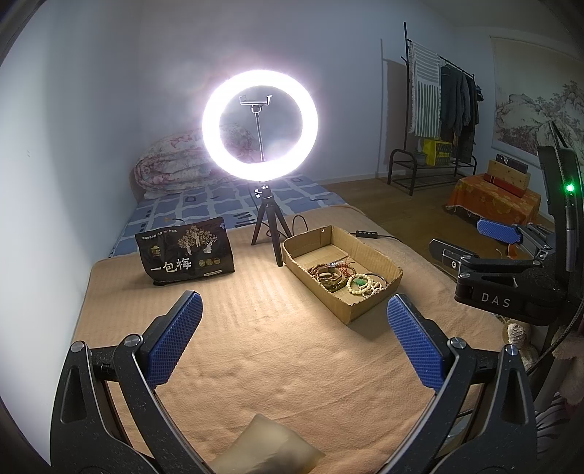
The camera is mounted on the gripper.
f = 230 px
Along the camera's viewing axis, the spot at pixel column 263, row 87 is 42.7 centimeters out.
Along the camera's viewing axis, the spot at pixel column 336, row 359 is 34.2 centimeters out.
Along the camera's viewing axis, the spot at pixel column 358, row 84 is 173.2 centimeters out.
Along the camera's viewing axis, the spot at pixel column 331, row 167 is 206.2 centimeters out.
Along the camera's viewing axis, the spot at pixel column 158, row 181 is 107.0 centimeters out.
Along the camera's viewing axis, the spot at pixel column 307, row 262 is 57.5 centimeters out.
